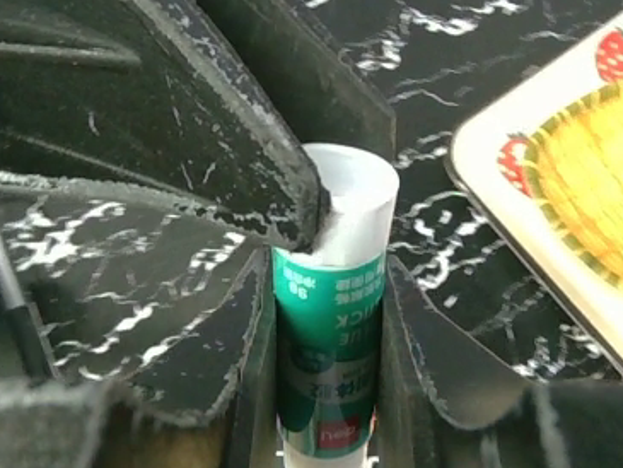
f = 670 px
**Checking: how far is the surface at column 122, row 40 from my camera right now? Tell me briefly.**
Roughly 92 millimetres from the viewpoint.

**Give me the range from the camera to the surface at column 84, row 173. Tell me briefly.**
Somewhere near 108 millimetres.

**I'd like the distance from the camera to the surface at column 581, row 125. Tell me briefly.**
That's 517 millimetres.

**Now determine: the surface at column 388, row 118 or the surface at column 606, row 421, which is farther from the camera? Tell me briefly.**
the surface at column 388, row 118

